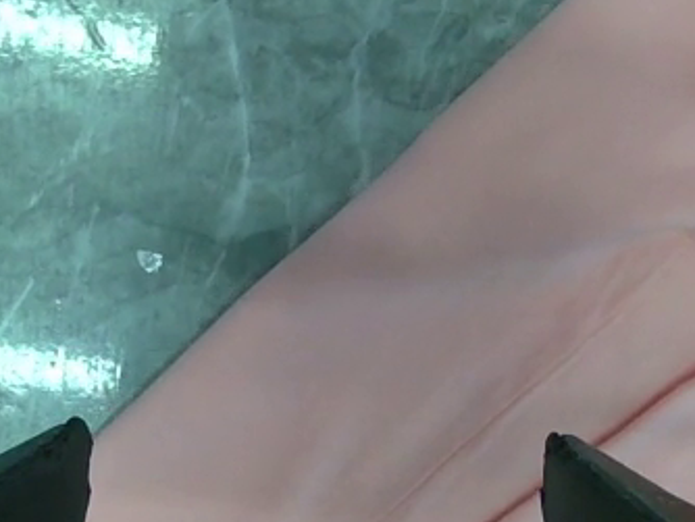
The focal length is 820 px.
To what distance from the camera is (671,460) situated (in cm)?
27.9

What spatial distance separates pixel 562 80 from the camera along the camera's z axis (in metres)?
0.244

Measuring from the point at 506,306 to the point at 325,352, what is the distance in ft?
0.194

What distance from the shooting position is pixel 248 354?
0.247 meters

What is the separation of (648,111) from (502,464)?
119 millimetres

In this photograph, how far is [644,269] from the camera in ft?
0.875

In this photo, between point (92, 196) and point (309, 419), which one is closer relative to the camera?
point (92, 196)

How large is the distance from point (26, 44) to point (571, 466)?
177mm

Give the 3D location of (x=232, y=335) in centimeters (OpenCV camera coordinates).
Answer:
(-3.5, 2.3, 24.6)

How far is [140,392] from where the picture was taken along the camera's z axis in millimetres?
246

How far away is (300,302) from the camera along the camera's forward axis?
247 mm

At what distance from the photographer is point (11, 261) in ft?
0.759

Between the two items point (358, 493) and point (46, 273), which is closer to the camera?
point (46, 273)

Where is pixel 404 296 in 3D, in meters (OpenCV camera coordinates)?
(0.018, 0.011, 0.252)

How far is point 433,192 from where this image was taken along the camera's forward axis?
0.246m

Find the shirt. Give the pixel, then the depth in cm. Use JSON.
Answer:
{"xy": [515, 263], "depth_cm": 25.6}

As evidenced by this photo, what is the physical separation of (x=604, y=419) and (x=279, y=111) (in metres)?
0.149
